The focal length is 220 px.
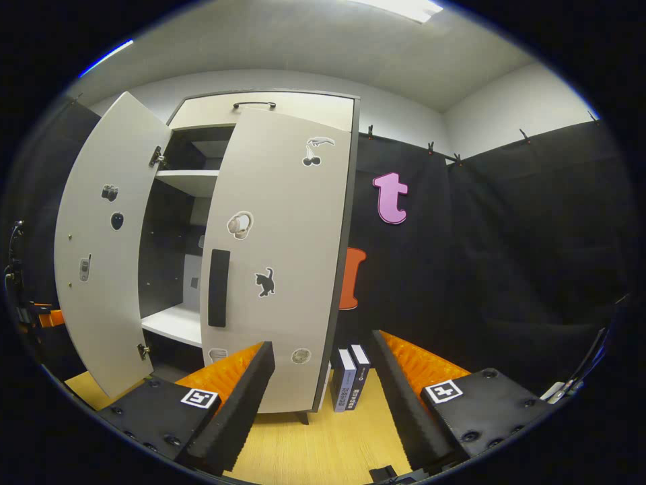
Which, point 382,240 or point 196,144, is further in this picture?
point 382,240

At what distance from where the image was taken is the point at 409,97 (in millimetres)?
1845

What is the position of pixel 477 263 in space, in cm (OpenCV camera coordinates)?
(78.0, 11.1, 88.1)

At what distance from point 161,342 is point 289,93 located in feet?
3.27

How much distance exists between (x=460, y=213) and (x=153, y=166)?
4.473 ft

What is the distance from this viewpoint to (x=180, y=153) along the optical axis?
0.53 m

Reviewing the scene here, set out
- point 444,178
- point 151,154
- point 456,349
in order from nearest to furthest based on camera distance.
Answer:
point 151,154 → point 456,349 → point 444,178

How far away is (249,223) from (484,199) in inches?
45.29

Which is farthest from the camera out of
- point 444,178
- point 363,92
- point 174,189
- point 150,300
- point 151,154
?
point 363,92

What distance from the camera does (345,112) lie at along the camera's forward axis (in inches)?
19.88

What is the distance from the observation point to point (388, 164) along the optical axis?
105.1cm

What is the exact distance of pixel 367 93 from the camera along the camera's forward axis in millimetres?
1698

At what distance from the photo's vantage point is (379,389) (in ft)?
2.36

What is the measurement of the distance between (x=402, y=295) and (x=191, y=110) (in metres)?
1.22

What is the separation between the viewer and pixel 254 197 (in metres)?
0.39

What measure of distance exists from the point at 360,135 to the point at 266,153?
902 mm

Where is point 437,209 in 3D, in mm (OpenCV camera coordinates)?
(615, -202, 1035)

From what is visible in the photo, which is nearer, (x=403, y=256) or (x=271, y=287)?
(x=271, y=287)

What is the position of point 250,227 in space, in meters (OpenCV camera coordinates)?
(-0.135, -0.033, 0.386)

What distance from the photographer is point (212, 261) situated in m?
0.35

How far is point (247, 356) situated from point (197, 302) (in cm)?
75.7

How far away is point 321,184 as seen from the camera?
437mm

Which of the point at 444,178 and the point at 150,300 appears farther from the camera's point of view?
the point at 444,178
